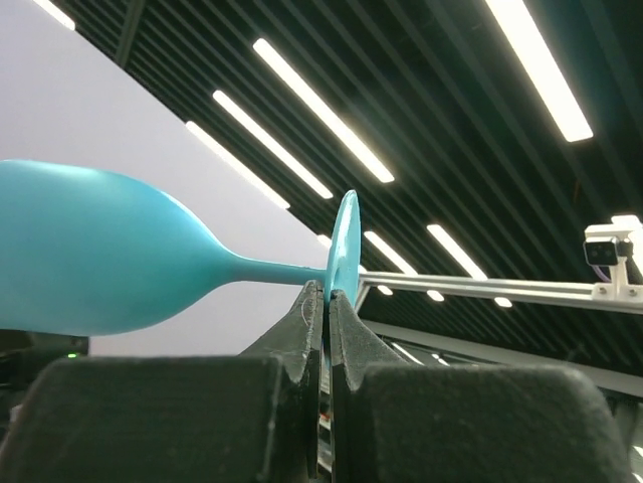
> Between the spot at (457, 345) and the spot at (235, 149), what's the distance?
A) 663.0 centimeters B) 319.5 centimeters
B
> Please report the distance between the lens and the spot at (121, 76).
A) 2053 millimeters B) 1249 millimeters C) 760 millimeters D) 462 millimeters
C
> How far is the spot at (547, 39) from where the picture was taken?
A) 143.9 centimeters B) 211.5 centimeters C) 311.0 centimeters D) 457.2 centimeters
A
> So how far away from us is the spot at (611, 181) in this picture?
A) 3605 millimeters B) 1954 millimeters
B
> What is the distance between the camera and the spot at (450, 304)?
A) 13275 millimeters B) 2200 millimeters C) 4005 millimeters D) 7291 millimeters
C
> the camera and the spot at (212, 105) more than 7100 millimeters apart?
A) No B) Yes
A
